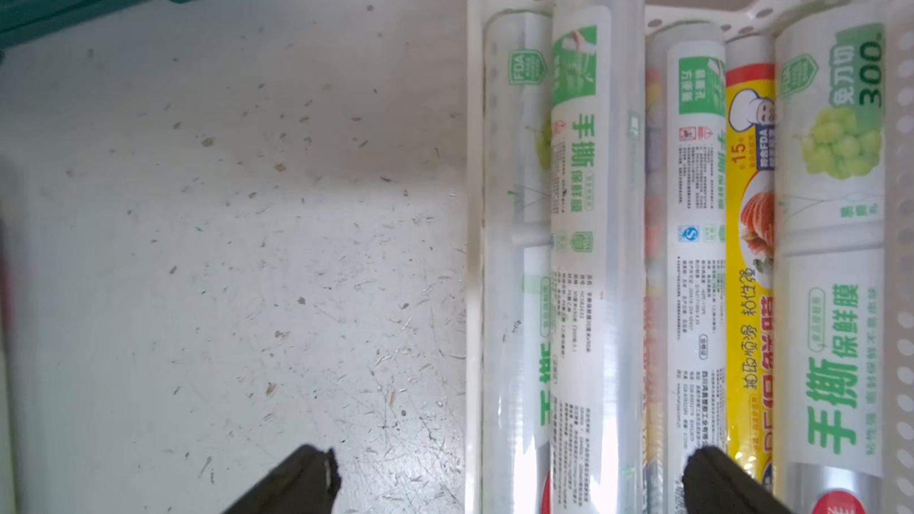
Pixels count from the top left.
<question>How far forward is the plastic wrap at pixel x=832, y=207, measured from the fingertips along where the gripper points?</question>
<answer>about 4.7 inches</answer>
<question>How much do the fingers need to go left or right to get in line with the plastic wrap at pixel x=832, y=207?</question>
<answer>right 6.5 inches</answer>
<question>What vertical correction in the tool frame aligns the tool tip with the plastic wrap at pixel x=832, y=207?</question>
<answer>up 0.8 inches</answer>
